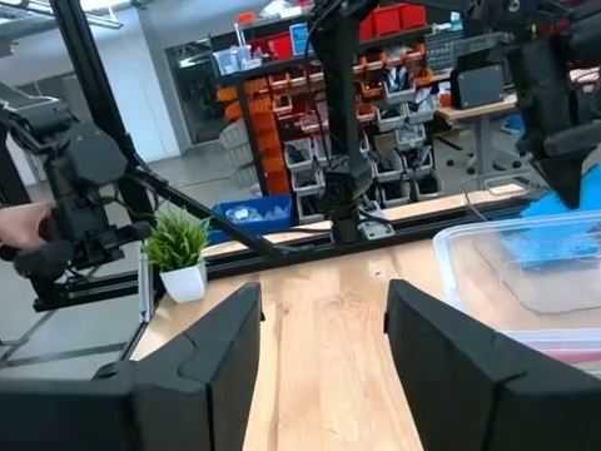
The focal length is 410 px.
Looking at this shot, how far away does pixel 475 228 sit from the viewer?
420mm

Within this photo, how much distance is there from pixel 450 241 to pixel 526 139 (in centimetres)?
18.5

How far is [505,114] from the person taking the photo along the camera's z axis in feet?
7.277

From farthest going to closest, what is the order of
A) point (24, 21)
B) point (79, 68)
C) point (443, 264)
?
point (24, 21), point (79, 68), point (443, 264)

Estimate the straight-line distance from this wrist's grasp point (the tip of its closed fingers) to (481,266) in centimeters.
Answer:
37.4

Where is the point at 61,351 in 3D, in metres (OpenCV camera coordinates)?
(-1.307, 0.689, 2.131)

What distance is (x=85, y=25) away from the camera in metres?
0.614

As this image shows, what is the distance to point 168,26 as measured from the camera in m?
4.913

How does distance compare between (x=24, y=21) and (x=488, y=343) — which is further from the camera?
(x=24, y=21)

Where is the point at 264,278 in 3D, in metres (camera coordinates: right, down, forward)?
(-0.065, 0.096, 0.728)

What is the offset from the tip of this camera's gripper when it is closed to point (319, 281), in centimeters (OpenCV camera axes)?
(2.6, 7.4, 57.0)

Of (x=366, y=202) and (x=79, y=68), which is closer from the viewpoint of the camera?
(x=79, y=68)

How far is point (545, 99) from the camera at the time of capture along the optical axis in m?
0.466

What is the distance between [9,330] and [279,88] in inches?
88.56

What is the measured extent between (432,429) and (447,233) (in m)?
0.360

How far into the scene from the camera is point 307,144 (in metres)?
2.419

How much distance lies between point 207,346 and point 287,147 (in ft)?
8.153

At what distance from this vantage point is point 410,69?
7.062ft

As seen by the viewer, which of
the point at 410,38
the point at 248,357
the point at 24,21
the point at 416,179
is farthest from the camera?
the point at 24,21

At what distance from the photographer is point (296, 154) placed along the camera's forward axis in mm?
2490

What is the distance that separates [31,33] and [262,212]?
401.7 centimetres

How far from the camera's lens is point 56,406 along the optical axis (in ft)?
0.112

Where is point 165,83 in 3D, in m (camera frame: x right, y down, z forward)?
(-1.720, -1.812, 5.066)

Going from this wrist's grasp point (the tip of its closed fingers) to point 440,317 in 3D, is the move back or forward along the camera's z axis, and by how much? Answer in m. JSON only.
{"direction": "back", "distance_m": 0.026}

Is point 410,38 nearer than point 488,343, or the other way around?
point 488,343

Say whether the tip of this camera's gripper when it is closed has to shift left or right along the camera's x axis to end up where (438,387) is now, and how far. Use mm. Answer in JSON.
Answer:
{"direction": "right", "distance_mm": 21}

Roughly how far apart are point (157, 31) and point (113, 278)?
5.008 m
